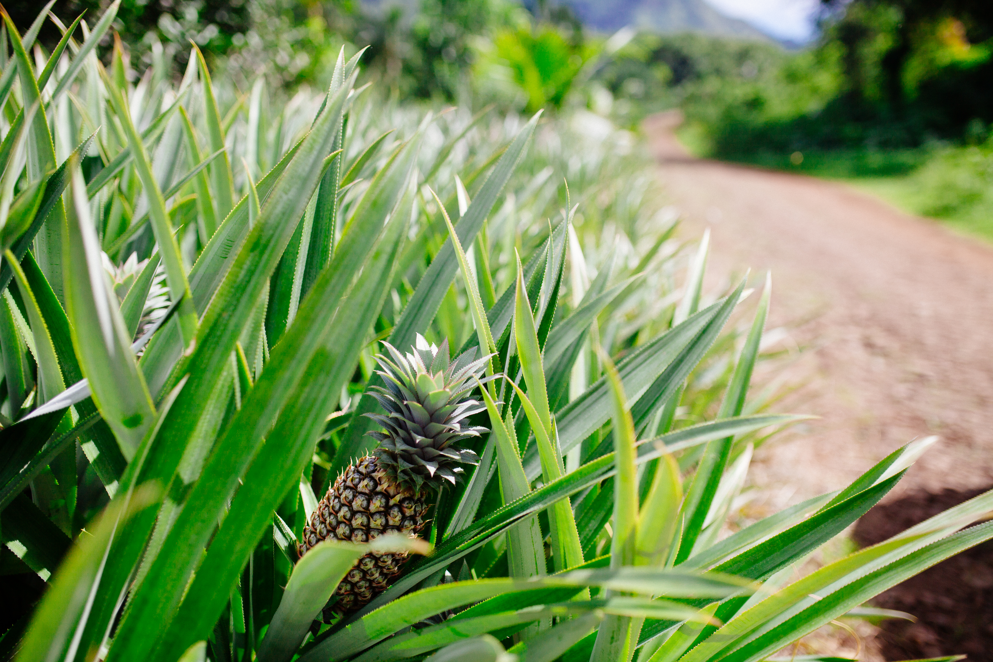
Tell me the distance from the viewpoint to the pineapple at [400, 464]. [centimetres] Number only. 53.1
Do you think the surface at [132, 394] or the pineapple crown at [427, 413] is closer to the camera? surface at [132, 394]
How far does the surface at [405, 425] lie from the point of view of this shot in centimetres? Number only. 54.5
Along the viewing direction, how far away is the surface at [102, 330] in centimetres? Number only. 37.2
